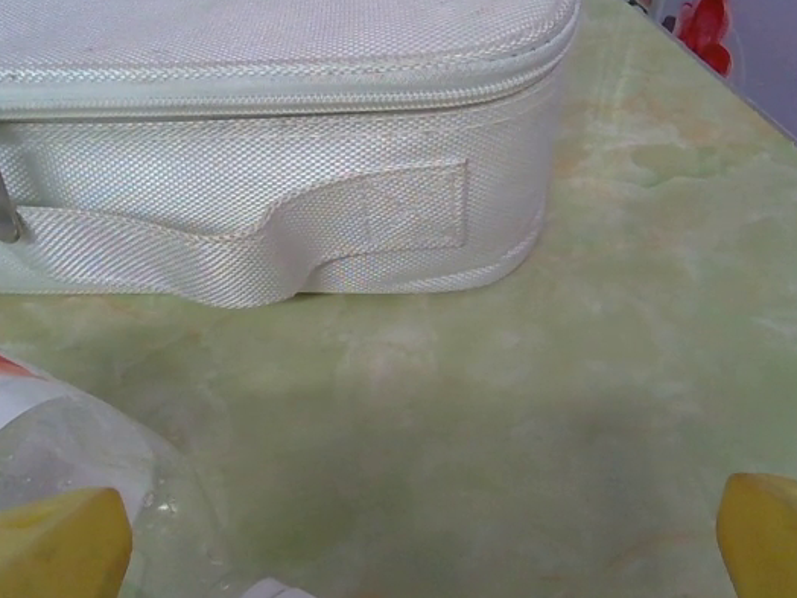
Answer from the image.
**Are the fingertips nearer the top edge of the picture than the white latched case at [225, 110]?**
no

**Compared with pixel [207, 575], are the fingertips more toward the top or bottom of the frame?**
top

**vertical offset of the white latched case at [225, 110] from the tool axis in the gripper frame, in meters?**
up 0.047 meters

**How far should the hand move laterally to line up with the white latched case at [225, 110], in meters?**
left 0.050 meters

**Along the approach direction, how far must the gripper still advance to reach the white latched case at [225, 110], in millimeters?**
91 millimeters

